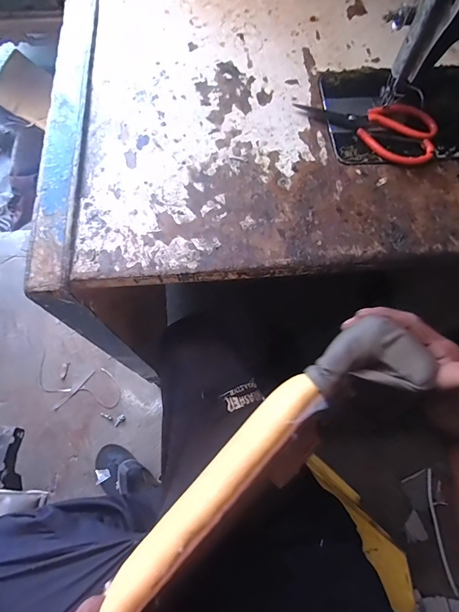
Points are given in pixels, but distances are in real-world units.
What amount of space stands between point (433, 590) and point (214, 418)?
0.904 metres

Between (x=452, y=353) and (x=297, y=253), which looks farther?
(x=297, y=253)

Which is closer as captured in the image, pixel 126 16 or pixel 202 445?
pixel 202 445

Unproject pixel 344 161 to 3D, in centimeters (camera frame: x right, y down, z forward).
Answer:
(15.8, -19.9, 47.2)

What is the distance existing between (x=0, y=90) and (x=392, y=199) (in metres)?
1.775

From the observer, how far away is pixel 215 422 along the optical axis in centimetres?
48.4

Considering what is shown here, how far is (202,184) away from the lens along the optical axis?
45.7 cm

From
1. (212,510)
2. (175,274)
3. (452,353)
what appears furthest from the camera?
(175,274)

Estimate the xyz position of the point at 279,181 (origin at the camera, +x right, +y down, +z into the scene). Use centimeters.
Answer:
(6.7, -16.7, 46.1)

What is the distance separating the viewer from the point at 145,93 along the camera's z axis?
20.41 inches

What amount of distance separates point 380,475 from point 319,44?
106.6 cm

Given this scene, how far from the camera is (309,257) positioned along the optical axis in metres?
0.420

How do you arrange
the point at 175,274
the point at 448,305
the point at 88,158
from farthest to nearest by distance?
the point at 448,305 → the point at 88,158 → the point at 175,274

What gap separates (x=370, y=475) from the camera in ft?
3.347

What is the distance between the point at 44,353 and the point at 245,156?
0.933 m

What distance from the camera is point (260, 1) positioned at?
58.6 centimetres

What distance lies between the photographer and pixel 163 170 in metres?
0.464

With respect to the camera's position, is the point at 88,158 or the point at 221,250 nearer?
the point at 221,250

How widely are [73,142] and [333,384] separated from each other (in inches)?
17.93

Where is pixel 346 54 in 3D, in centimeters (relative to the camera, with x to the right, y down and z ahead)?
(18.4, -39.6, 54.1)

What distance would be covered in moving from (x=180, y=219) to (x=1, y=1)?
146.5 cm

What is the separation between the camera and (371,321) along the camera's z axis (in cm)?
29.2

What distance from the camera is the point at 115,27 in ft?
1.856
